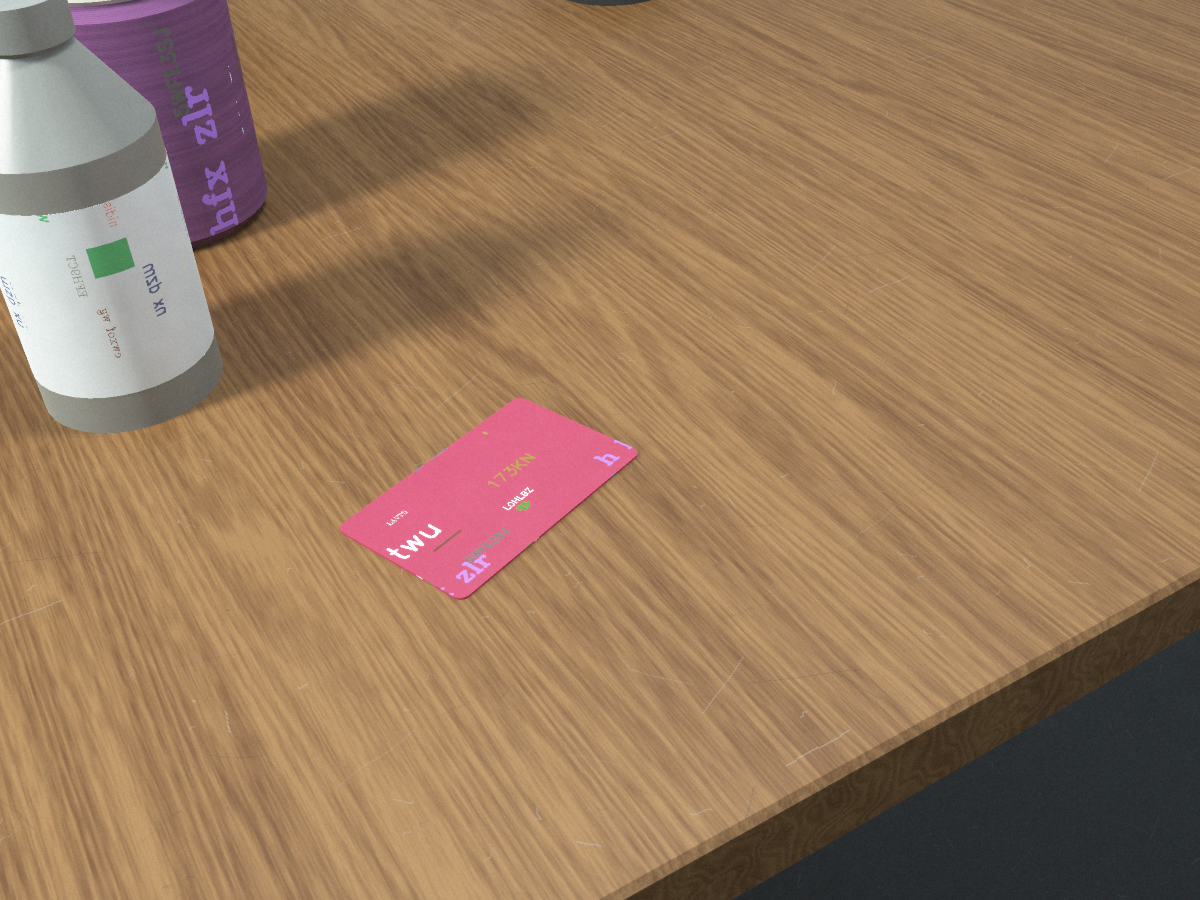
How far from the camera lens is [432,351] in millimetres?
482

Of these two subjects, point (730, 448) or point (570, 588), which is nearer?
point (570, 588)

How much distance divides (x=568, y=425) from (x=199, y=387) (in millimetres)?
133

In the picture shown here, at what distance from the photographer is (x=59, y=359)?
1.420 ft

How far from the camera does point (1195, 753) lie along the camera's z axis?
141.9 cm

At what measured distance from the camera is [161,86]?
504 millimetres

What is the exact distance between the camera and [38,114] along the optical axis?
38.9 centimetres

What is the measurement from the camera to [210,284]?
528 millimetres

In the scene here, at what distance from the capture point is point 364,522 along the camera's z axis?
1.334 feet

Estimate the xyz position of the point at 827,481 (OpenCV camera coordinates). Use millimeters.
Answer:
(72, 10, 414)

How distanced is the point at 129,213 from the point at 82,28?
4.66 inches

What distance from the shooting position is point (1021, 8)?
730 mm

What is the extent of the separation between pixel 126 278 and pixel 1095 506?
314 millimetres

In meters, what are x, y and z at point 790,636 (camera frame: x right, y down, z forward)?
(0.053, 0.052, 0.362)

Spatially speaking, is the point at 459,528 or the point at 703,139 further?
the point at 703,139

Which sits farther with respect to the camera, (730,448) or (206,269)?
(206,269)

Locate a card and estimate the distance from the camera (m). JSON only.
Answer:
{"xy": [488, 496], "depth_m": 0.414}

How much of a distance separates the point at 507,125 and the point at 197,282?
0.23 metres
